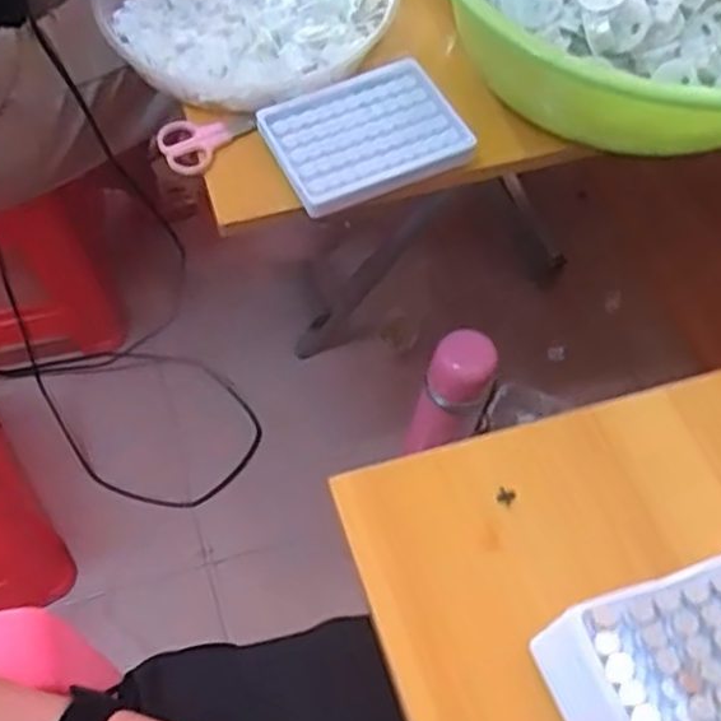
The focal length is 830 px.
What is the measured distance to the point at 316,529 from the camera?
0.954 meters

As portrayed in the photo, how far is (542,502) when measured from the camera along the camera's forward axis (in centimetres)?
48.8

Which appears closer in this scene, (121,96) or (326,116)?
(326,116)

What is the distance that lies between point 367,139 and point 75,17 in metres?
0.320

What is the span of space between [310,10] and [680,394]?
382 mm

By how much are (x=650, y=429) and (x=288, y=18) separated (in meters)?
0.395

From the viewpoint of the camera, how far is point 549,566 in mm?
475

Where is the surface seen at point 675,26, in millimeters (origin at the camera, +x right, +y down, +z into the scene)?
(205, -219, 594)

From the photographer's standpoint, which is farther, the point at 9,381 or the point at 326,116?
the point at 9,381

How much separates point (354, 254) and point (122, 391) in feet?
1.104

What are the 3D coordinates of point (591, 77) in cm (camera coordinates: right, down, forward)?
(14.8, -18.3, 57.7)

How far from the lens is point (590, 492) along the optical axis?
485mm

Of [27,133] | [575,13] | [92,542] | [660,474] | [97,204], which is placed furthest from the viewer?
[97,204]

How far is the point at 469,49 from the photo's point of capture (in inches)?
24.87

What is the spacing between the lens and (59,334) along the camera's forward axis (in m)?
1.021

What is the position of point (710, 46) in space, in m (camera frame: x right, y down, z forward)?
(0.233, -0.210, 0.609)

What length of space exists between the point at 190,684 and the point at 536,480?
0.803 ft

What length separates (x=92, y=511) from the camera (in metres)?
0.950

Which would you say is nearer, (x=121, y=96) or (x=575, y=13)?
(x=575, y=13)

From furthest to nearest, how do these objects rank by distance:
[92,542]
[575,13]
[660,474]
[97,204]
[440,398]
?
[97,204], [92,542], [440,398], [575,13], [660,474]

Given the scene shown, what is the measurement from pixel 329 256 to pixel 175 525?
37.7 centimetres

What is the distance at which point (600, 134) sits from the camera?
1.995 ft

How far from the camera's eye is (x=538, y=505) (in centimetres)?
48.8
